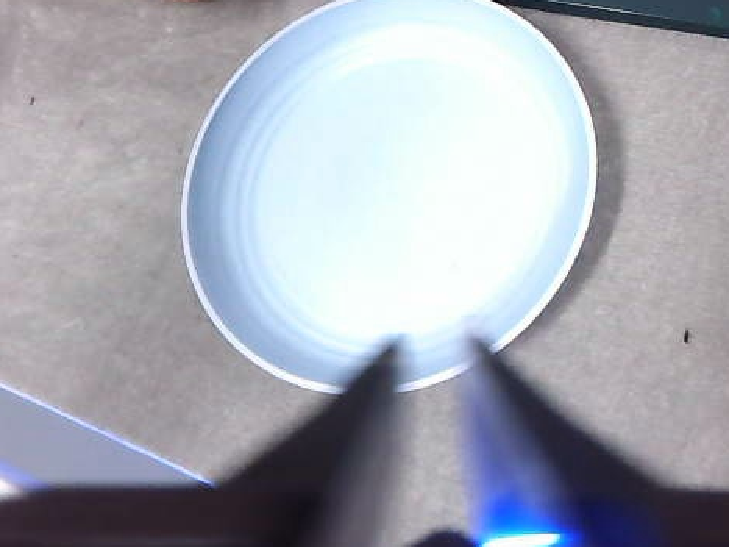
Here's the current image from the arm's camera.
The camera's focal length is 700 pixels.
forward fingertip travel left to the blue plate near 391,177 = 0.23 metres
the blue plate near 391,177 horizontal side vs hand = Left
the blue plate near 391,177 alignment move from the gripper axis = Left by 0.02 metres, down by 0.04 metres
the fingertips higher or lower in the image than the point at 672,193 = Lower
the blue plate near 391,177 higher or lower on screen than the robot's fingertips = Higher
